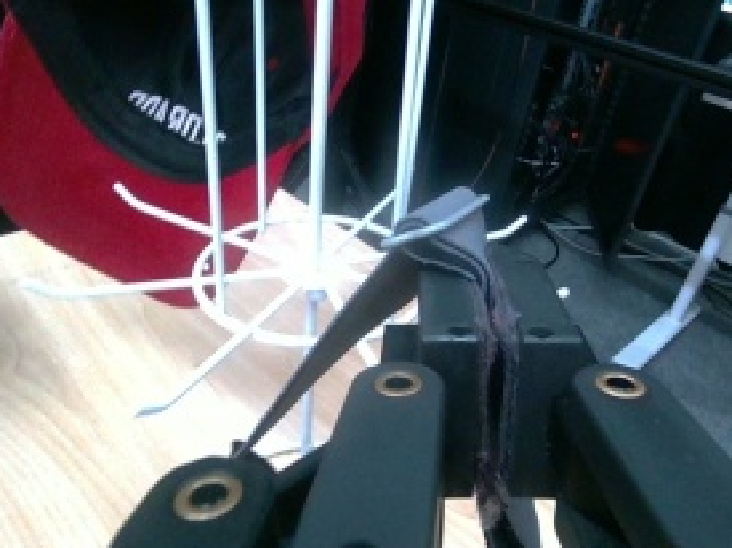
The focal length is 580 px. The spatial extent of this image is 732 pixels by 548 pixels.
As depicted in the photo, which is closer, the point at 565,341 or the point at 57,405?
the point at 565,341

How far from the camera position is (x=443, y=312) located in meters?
0.09

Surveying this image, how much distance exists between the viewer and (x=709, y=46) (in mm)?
1389

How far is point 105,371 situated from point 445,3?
1.11m

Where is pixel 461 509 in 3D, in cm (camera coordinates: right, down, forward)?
(6.6, 16.1, 39.3)

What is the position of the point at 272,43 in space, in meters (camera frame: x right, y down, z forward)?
(-0.057, -0.144, 0.366)

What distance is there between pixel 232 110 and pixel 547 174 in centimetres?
163.3

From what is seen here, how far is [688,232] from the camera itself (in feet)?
6.37

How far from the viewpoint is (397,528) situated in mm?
51

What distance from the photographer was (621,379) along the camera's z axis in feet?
0.23

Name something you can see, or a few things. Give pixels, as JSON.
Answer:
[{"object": "strap", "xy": [440, 235]}]

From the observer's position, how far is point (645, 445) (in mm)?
59

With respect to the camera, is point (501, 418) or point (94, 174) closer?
point (501, 418)

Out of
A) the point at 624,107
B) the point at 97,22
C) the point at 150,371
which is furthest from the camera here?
the point at 624,107

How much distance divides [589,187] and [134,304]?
1805 mm

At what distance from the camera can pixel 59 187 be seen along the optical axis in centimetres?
35.8

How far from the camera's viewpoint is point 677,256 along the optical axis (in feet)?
6.21

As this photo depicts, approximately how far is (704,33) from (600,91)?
502mm
